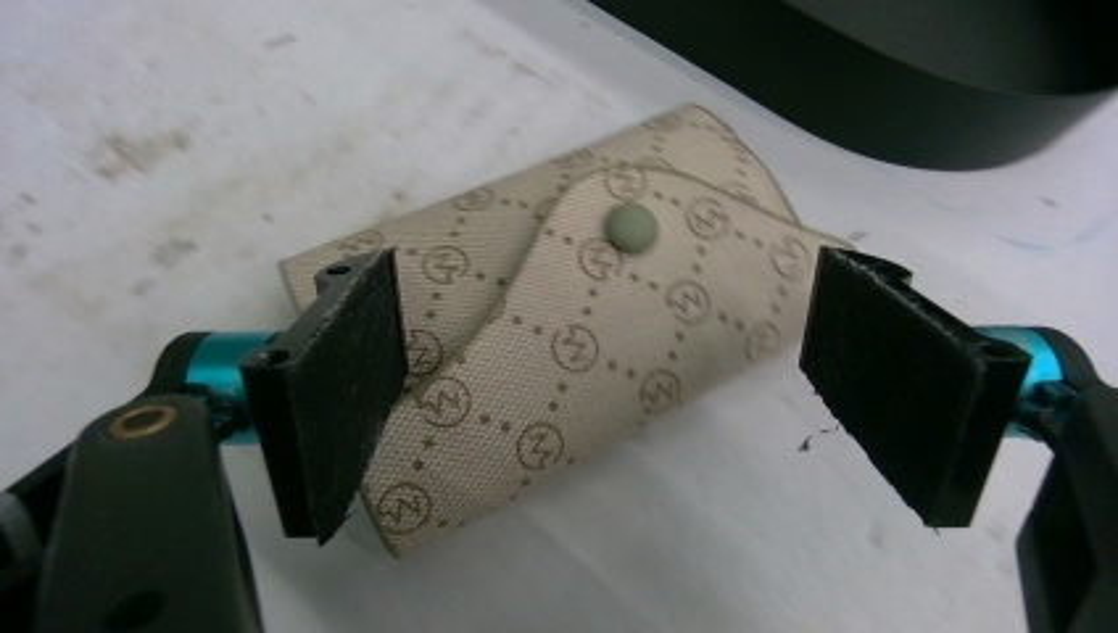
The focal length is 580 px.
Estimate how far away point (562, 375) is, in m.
0.099
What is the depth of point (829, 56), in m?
0.147
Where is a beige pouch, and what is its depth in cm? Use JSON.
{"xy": [573, 333], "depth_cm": 10.0}
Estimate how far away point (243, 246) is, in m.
0.130
